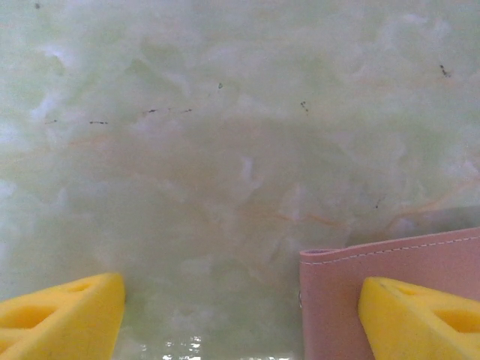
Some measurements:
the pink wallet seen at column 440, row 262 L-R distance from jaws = 7 centimeters to the right
